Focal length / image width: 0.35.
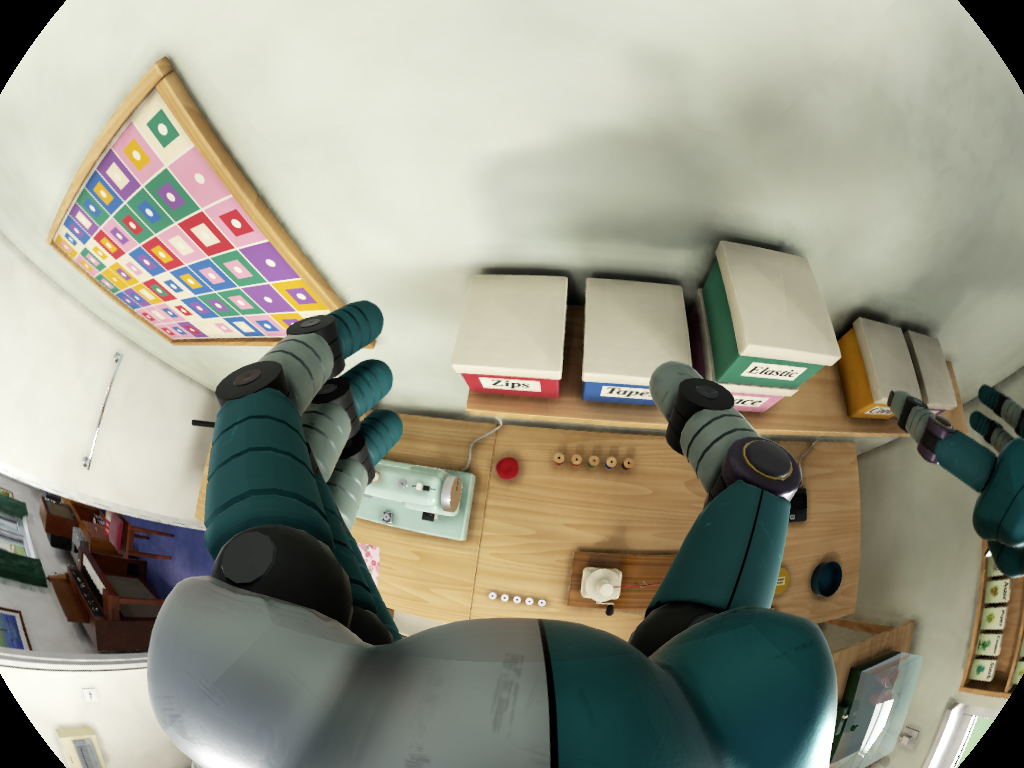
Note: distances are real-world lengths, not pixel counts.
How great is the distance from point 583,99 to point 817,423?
525 mm

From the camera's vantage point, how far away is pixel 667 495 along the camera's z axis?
0.935 meters

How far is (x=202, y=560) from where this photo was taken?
5.645 feet

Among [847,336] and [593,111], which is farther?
[847,336]

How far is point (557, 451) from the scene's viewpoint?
1.036 m

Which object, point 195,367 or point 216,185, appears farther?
point 195,367

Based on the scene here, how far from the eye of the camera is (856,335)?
362 millimetres

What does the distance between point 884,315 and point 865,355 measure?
124 millimetres

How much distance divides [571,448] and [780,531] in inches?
37.87

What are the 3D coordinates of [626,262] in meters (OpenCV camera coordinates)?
(0.147, -0.156, 0.421)

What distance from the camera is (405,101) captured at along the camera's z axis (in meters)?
0.247

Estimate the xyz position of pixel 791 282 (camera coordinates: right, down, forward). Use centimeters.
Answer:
(30.5, -11.1, 29.1)

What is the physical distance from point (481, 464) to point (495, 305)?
71.0cm

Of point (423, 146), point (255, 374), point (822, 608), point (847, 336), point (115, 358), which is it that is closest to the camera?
point (255, 374)

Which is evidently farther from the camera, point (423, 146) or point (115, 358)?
point (115, 358)

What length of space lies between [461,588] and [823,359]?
3.290 ft

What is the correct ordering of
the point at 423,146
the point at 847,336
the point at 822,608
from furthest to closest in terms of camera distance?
the point at 822,608
the point at 847,336
the point at 423,146

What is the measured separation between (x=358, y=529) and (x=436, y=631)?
3.816 feet

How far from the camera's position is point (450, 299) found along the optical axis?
55.2 centimetres

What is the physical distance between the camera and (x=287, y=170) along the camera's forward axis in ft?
1.036

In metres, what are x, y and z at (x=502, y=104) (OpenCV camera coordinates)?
(-0.009, -0.250, 0.249)

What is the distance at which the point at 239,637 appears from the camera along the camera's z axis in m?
0.029

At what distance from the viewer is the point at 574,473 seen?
1002 mm
